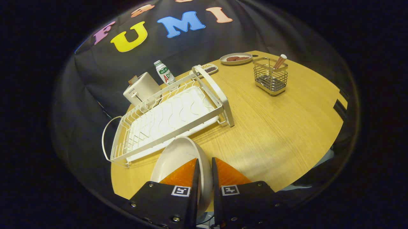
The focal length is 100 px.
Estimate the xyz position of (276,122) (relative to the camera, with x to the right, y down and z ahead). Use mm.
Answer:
(147, 9, 187)

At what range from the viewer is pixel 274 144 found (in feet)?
0.52

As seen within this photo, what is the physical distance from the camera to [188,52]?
646 millimetres

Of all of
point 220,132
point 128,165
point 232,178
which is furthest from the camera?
point 128,165

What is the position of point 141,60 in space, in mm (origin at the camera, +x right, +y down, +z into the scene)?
(-492, -502, 555)

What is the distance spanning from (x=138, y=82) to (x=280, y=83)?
509 millimetres

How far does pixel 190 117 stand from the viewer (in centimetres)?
29.9

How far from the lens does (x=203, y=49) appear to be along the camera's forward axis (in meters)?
0.66

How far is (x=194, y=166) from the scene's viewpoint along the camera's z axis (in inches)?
4.44

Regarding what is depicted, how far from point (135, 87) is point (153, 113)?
0.520 ft

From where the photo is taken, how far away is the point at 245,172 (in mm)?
150

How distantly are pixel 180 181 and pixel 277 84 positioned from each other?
12.57 inches

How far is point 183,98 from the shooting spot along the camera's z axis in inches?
15.19

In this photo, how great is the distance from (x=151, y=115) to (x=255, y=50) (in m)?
1.08

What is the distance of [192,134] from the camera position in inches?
10.57

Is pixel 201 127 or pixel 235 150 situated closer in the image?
pixel 235 150

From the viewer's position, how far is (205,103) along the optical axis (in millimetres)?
316

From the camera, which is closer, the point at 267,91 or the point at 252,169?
the point at 252,169

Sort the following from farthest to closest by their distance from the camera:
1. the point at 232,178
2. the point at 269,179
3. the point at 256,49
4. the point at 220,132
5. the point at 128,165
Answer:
the point at 256,49 > the point at 128,165 > the point at 220,132 > the point at 269,179 > the point at 232,178

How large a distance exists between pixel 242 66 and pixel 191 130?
1.442 feet

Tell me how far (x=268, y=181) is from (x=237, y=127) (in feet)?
0.49

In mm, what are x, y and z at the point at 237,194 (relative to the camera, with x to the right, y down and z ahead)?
(22, 64, 54)

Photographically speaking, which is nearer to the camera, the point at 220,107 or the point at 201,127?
the point at 220,107
